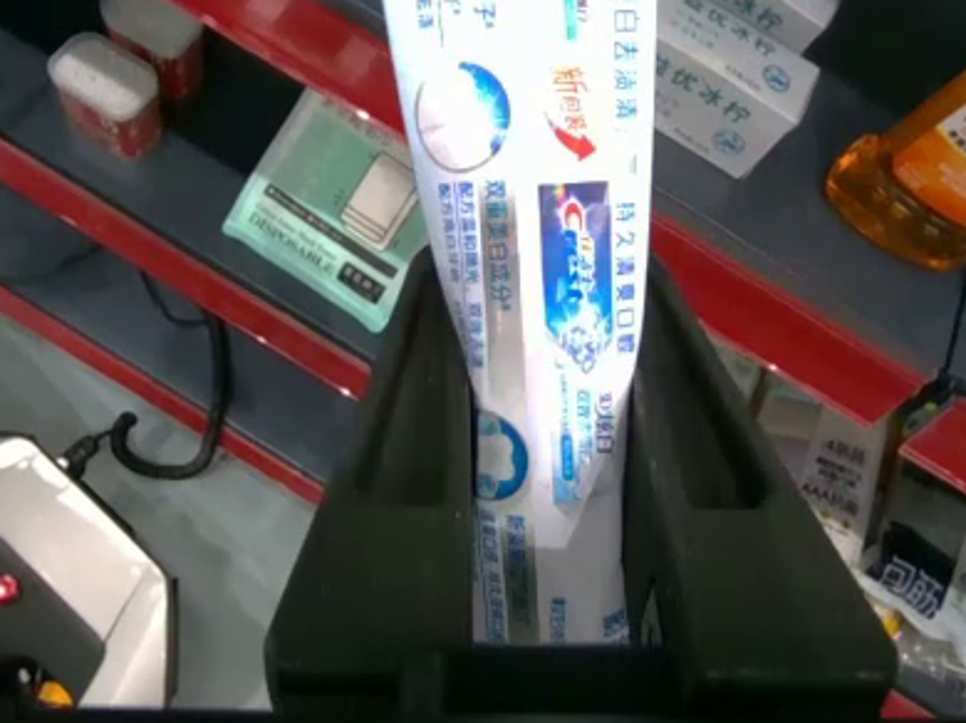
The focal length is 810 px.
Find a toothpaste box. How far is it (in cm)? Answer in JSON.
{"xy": [734, 82], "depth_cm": 35.1}
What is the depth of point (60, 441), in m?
1.12
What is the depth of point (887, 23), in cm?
47.8
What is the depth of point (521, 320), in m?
0.09
